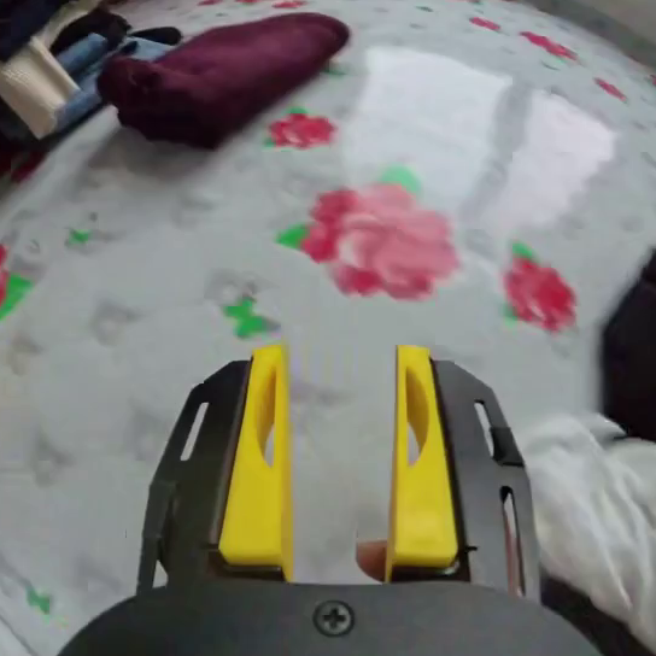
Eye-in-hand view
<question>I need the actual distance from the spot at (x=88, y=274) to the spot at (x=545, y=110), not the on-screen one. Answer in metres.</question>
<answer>0.771 m</answer>
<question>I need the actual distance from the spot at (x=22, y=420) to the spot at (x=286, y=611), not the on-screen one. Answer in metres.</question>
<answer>0.412 m</answer>
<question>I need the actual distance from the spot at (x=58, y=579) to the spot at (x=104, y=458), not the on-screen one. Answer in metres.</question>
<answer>0.144 m</answer>
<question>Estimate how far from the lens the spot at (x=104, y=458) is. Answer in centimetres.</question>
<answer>26.3 cm</answer>
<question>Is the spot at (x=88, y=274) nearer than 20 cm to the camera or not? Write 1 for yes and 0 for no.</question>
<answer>0</answer>
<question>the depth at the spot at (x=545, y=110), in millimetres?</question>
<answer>480 mm</answer>
